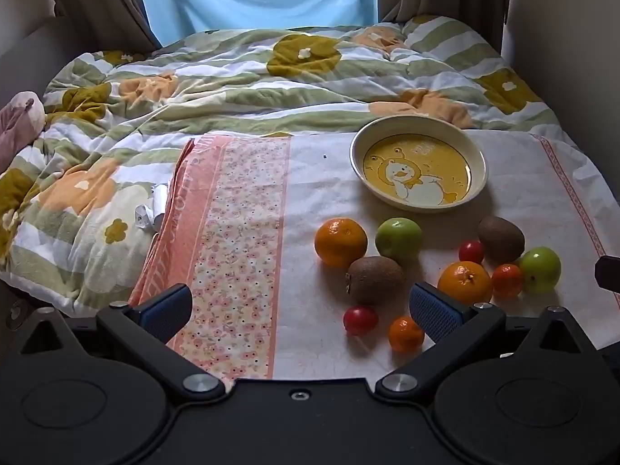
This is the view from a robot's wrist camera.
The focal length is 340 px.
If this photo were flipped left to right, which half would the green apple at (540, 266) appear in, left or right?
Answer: Left
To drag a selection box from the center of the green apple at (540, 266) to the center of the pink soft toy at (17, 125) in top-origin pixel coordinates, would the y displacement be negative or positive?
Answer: Negative
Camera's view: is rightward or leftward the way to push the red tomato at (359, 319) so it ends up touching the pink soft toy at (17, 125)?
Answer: Leftward
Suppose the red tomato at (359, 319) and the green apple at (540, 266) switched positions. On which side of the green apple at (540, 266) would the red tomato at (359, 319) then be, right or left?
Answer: Right
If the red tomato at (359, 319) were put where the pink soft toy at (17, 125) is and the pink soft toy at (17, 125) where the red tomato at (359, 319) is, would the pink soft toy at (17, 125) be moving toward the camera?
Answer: Yes
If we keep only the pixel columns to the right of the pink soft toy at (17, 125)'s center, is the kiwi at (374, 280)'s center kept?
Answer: Yes
